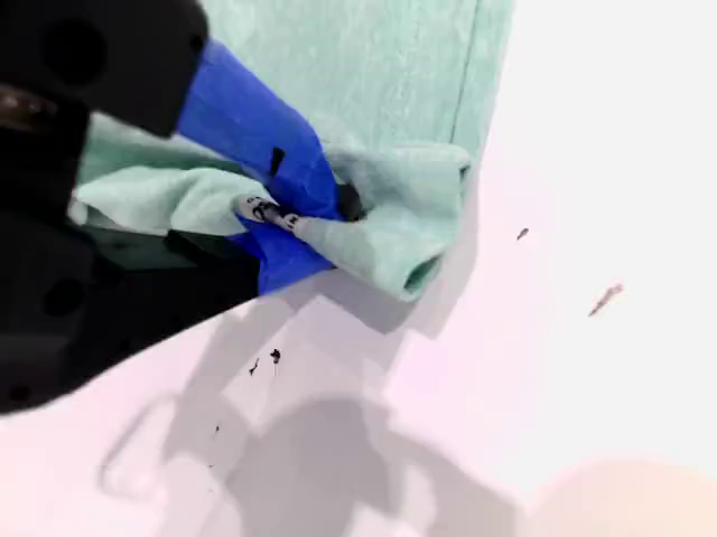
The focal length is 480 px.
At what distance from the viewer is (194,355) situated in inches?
5.30
